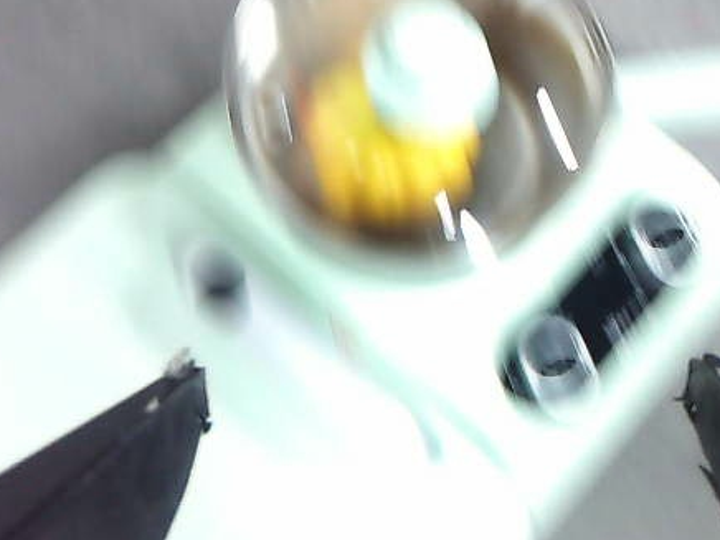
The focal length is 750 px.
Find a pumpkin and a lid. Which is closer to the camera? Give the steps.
Pumpkin: pixel (378, 161), depth: about 30.4 cm
Lid: pixel (421, 71), depth: about 26.3 cm
Depths: 26.3 < 30.4
Closer: lid
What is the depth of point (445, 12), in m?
0.266
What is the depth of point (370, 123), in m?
0.303
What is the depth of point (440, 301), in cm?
37.2
